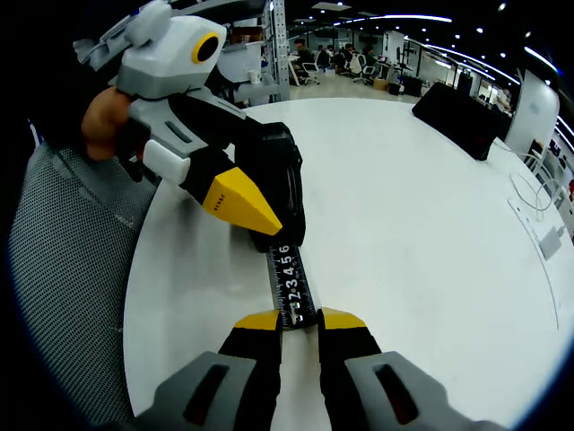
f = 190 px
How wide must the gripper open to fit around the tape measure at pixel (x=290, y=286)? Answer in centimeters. 2.4 cm, roughly.
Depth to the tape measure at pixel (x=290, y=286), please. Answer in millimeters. I'd say 124 mm.
